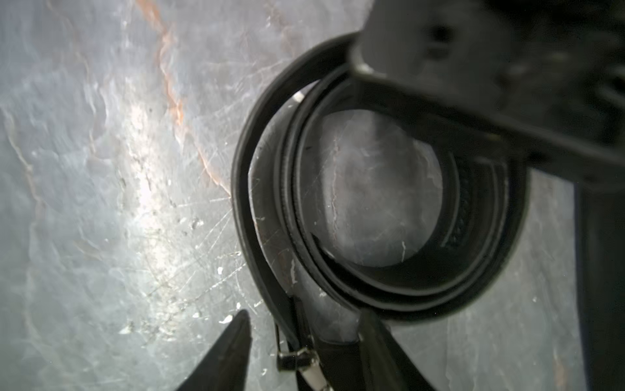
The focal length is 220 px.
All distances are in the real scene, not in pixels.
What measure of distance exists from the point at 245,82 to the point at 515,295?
0.220m

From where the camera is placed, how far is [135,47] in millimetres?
132

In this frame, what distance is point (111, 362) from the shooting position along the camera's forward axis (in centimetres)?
12.7

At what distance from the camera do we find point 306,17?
0.481ft

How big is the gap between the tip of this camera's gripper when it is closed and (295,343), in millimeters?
17

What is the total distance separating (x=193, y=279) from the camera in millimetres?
135

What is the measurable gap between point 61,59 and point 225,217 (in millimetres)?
124

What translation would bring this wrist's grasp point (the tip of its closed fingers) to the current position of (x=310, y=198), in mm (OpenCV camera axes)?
(2, -48, 49)

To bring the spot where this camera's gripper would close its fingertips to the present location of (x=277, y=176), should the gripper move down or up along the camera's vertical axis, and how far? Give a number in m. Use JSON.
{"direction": "up", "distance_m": 0.059}

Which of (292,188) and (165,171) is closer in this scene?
(292,188)

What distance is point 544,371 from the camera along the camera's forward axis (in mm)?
132

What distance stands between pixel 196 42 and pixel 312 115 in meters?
0.093

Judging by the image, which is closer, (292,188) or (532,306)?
(292,188)

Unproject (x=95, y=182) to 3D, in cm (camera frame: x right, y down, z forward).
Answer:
(-12.4, -0.7, 12.9)

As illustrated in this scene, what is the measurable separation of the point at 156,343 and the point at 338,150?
0.158 m

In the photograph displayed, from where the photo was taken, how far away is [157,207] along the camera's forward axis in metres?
0.133

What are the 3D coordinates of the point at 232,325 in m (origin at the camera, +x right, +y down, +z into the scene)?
(-0.027, 0.044, 0.080)

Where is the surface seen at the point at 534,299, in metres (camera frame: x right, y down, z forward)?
(0.149, 0.064, 0.143)

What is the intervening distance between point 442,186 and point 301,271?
11.1cm

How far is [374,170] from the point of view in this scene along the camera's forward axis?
151 millimetres

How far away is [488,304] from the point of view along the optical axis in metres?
0.147

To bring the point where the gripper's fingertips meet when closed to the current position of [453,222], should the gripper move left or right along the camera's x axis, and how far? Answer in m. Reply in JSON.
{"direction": "right", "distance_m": 0.089}

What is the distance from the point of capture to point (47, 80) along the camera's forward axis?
0.123m

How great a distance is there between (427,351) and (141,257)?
19.0cm
